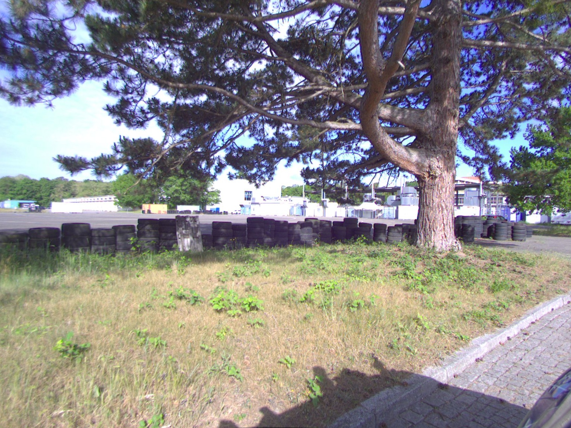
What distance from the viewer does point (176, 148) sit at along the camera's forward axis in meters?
8.52

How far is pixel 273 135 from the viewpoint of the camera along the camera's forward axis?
12975mm

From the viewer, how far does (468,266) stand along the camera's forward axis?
782 cm

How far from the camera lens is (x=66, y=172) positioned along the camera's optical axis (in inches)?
283

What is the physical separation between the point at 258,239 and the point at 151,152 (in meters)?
5.74

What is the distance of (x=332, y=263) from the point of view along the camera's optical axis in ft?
25.8

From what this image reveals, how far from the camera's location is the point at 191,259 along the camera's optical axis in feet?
25.0

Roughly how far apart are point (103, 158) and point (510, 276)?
8.58 meters

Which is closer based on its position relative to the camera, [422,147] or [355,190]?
[422,147]

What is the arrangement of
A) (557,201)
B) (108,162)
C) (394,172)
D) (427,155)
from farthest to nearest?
(557,201)
(394,172)
(427,155)
(108,162)

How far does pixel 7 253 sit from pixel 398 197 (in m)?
76.7

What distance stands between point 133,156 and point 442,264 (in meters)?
7.14

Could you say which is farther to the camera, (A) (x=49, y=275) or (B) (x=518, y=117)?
(B) (x=518, y=117)

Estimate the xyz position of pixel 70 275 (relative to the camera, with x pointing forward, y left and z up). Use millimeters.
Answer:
(6139, 3777, -1044)

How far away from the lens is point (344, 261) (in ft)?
27.6

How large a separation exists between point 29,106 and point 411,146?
901 centimetres

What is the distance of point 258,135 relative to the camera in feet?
46.6

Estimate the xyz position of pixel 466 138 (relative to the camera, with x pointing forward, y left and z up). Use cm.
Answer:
(1436, -727, 291)

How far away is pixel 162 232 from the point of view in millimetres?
10447

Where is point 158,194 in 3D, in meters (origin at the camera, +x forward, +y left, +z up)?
(8.14, 2.95, 0.43)

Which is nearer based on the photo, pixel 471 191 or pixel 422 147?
pixel 422 147

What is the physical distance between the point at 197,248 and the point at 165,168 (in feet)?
10.8

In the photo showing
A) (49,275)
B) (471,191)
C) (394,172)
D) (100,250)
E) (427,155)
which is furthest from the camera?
(471,191)
